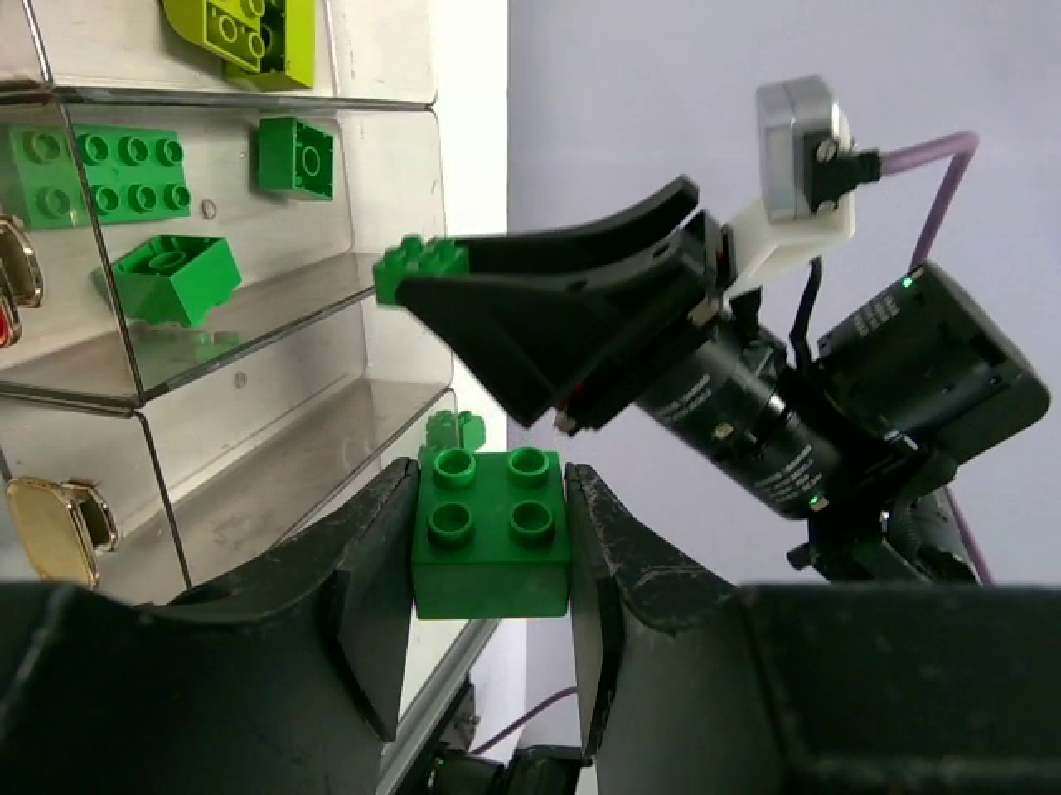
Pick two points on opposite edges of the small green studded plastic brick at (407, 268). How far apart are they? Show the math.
Actual size: about 4.0 cm
Endpoints: (374, 284), (457, 245)
Size in pixels = sqrt((457 - 374)^2 + (284 - 245)^2) = 92 px
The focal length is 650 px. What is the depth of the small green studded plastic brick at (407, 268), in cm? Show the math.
Depth = focal length * actual size / size in pixels = 650 * 4.0 / 92 = 28.3 cm
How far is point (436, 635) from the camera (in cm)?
57.4
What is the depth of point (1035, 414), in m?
0.243
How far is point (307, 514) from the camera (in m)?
0.271
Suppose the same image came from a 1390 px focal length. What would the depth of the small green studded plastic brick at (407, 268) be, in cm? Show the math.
Depth = focal length * actual size / size in pixels = 1390 * 4.0 / 92 = 60.4 cm
